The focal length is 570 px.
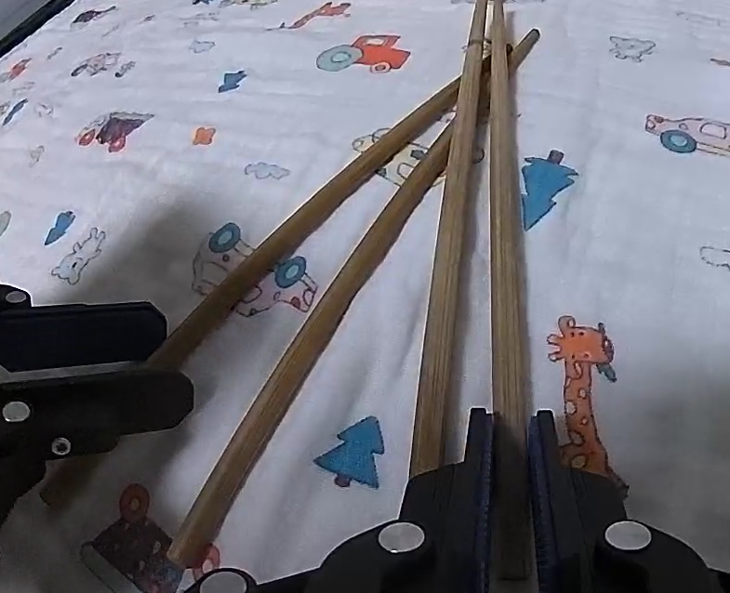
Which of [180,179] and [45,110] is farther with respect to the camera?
[45,110]

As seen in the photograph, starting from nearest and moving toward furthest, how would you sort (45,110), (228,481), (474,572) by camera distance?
(474,572) → (228,481) → (45,110)

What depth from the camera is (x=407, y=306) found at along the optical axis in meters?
0.15

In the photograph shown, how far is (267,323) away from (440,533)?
0.310 ft

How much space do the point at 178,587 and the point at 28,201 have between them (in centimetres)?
21.6

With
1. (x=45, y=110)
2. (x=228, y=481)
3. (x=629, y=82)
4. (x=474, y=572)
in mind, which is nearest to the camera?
(x=474, y=572)

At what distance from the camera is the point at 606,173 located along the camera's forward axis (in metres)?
0.17

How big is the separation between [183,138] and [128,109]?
0.219 ft

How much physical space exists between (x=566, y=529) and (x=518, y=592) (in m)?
0.03

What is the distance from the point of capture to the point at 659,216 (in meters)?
0.15

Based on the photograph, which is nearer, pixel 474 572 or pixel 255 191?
pixel 474 572

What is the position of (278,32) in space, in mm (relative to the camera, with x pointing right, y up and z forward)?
(-54, 142, 289)

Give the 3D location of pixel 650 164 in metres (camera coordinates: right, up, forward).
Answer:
(0.092, 0.044, 0.166)

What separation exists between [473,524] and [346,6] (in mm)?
289

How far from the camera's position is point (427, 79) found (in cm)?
22.3

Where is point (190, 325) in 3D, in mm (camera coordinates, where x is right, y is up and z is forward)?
(-54, -9, 170)

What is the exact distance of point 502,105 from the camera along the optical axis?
0.634ft

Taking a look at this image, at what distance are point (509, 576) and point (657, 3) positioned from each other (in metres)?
0.27

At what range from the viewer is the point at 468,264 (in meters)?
0.16

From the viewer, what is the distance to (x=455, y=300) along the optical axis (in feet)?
0.49

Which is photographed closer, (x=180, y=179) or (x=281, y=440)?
(x=281, y=440)

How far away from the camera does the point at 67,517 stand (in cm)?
14.2

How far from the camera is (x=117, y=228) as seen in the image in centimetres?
21.6
